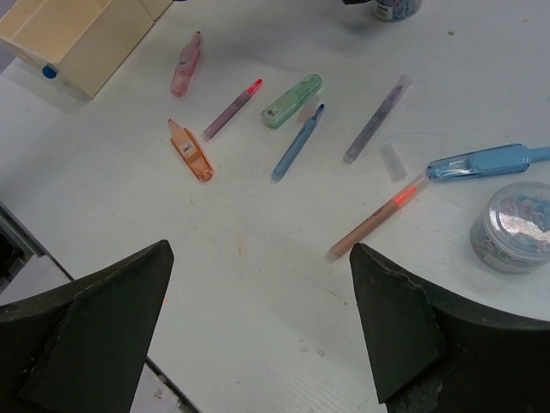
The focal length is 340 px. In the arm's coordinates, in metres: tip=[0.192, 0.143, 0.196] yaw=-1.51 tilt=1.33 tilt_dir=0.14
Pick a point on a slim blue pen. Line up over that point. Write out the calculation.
Slim blue pen: pixel (297, 142)
Spot straight below the gripper: (325, 310)
Offset right in the image ≈ -0.019 m
Offset up in the image ≈ 0.180 m
Image right, in the arm's axes = (cos(yaw), sin(yaw)) = (cos(-1.51), sin(-1.51)) = (0.061, -0.998)
Image up, in the arm's axes = (-sin(yaw), cos(yaw)) = (0.998, 0.061)
Move = offset right × image right + offset up × image up = -0.019 × (0.061, -0.998) + 0.180 × (0.998, 0.061) = (0.178, 0.030) m
Goal = tip + move = (0.192, 0.143) + (0.178, 0.030) = (0.370, 0.173) m
Distance to move = √(0.178² + 0.030²) = 0.181 m
Lined up before moving (within 0.02 m)? 0.181 ≥ 0.02, so no
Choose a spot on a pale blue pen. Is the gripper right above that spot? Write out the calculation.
Pale blue pen: pixel (478, 162)
Spot straight below the gripper: (325, 310)
Offset right in the image ≈ 0.151 m
Offset up in the image ≈ 0.125 m
Image right, in the arm's axes = (cos(yaw), sin(yaw)) = (cos(-1.51), sin(-1.51)) = (0.061, -0.998)
Image up, in the arm's axes = (-sin(yaw), cos(yaw)) = (0.998, 0.061)
Move = offset right × image right + offset up × image up = 0.151 × (0.061, -0.998) + 0.125 × (0.998, 0.061) = (0.134, -0.143) m
Goal = tip + move = (0.192, 0.143) + (0.134, -0.143) = (0.326, 0.000) m
Distance to move = √(0.134² + (-0.143)²) = 0.196 m
Lined up (within 0.02 m)? 0.196 ≥ 0.02, so no
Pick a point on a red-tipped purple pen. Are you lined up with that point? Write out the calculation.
Red-tipped purple pen: pixel (230, 109)
Spot straight below the gripper: (325, 310)
Offset right in the image ≈ -0.104 m
Offset up in the image ≈ 0.247 m
Image right, in the arm's axes = (cos(yaw), sin(yaw)) = (cos(-1.51), sin(-1.51)) = (0.061, -0.998)
Image up, in the arm's axes = (-sin(yaw), cos(yaw)) = (0.998, 0.061)
Move = offset right × image right + offset up × image up = -0.104 × (0.061, -0.998) + 0.247 × (0.998, 0.061) = (0.240, 0.119) m
Goal = tip + move = (0.192, 0.143) + (0.240, 0.119) = (0.432, 0.262) m
Distance to move = √(0.240² + 0.119²) = 0.268 m
Lined up (within 0.02 m)? 0.268 ≥ 0.02, so no
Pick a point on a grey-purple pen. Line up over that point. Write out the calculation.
Grey-purple pen: pixel (376, 119)
Spot straight below the gripper: (325, 310)
Offset right in the image ≈ 0.068 m
Offset up in the image ≈ 0.195 m
Image right, in the arm's axes = (cos(yaw), sin(yaw)) = (cos(-1.51), sin(-1.51)) = (0.061, -0.998)
Image up, in the arm's axes = (-sin(yaw), cos(yaw)) = (0.998, 0.061)
Move = offset right × image right + offset up × image up = 0.068 × (0.061, -0.998) + 0.195 × (0.998, 0.061) = (0.199, -0.056) m
Goal = tip + move = (0.192, 0.143) + (0.199, -0.056) = (0.391, 0.087) m
Distance to move = √(0.199² + (-0.056)²) = 0.207 m
Lined up before moving (within 0.02 m)? 0.207 ≥ 0.02, so no
